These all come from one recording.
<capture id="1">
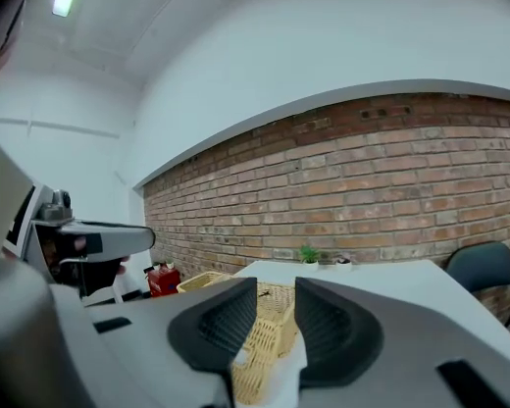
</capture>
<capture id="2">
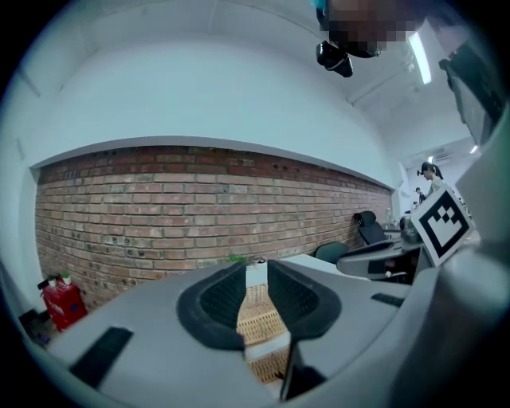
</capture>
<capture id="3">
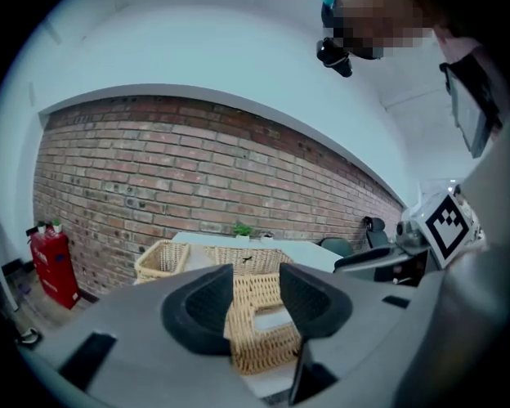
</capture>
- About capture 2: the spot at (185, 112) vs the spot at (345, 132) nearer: the spot at (185, 112)
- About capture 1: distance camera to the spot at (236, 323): 0.081m
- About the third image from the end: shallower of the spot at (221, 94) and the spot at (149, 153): the spot at (221, 94)
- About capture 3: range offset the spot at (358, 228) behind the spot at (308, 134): 0.340m
